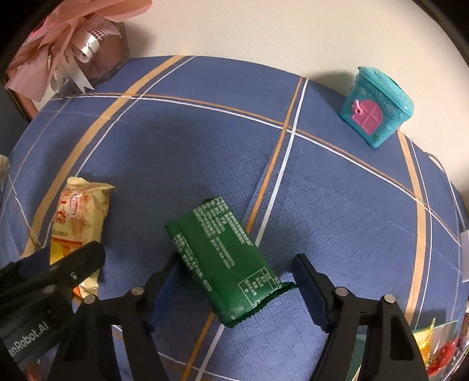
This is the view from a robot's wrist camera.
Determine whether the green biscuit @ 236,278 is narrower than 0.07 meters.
yep
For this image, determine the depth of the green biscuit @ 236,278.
It's 0.093 meters away.
